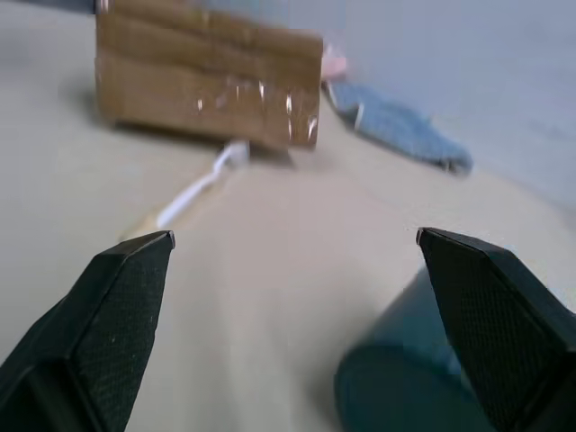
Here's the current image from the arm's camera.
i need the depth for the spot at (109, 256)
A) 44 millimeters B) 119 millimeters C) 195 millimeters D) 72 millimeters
D

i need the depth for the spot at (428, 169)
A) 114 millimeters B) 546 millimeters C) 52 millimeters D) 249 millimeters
B

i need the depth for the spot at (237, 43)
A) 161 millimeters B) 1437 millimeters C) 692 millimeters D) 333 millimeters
D

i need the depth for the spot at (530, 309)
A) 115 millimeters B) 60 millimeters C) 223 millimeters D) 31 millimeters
B

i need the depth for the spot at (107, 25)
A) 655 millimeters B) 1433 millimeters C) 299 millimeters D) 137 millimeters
C

